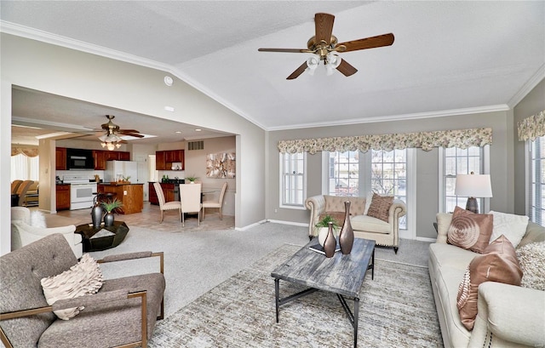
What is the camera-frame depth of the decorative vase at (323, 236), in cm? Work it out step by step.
Edge pixels: (325, 227), (321, 246)
Real size across the view ≈ 22.0 cm
Size in pixels = √((325 - 321)² + (246 - 227)²) = 19 px
Focal length ≈ 230 px
Distance = focal length × real size / size in pixels = 230 × 22.0 / 19 = 266.3 cm
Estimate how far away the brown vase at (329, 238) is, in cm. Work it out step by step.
Edge pixels: (331, 222), (327, 257)
Real size across the view ≈ 37.5 cm
Size in pixels = √((331 - 327)² + (257 - 222)²) = 35 px
Distance = focal length × real size / size in pixels = 230 × 37.5 / 35 = 246.4 cm
